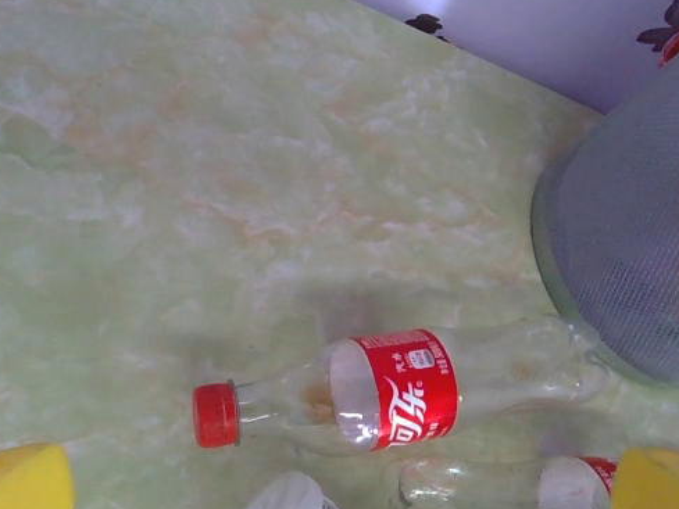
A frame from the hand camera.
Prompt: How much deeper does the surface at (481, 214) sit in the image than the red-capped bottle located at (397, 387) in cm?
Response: Around 13.9 cm

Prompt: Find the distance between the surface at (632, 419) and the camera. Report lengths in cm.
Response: Around 39.0 cm

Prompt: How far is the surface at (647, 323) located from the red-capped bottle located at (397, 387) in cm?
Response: Around 18.4 cm

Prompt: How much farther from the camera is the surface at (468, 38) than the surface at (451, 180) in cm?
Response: Around 6.7 cm

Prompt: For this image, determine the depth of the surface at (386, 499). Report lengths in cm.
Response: Around 30.6 cm

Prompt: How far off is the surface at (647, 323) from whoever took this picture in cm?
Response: Around 34.3 cm

